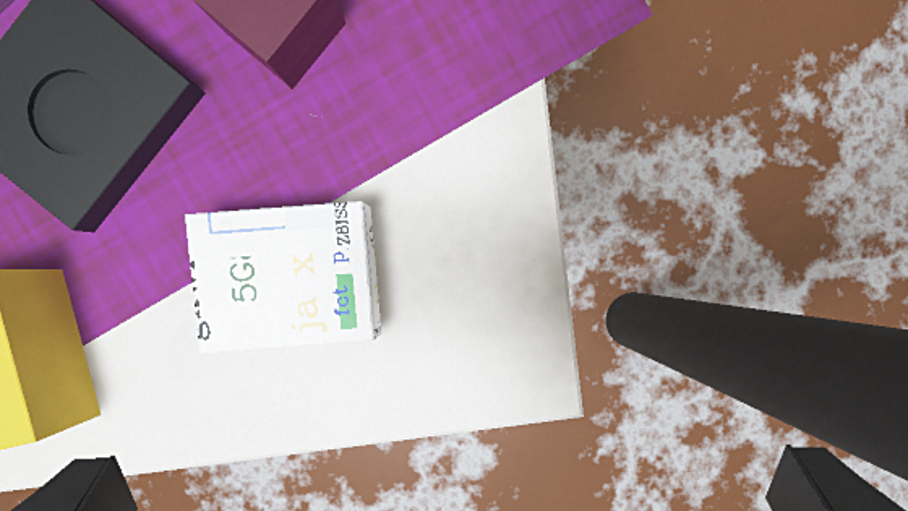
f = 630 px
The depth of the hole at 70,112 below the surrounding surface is 0.4 cm.
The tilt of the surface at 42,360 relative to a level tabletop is 90 deg.
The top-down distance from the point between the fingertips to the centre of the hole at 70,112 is 19.5 cm.
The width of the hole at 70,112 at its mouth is 3.6 cm.
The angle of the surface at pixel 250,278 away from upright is 90 deg.
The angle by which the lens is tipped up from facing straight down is 1 deg.
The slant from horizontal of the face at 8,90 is 0 deg.
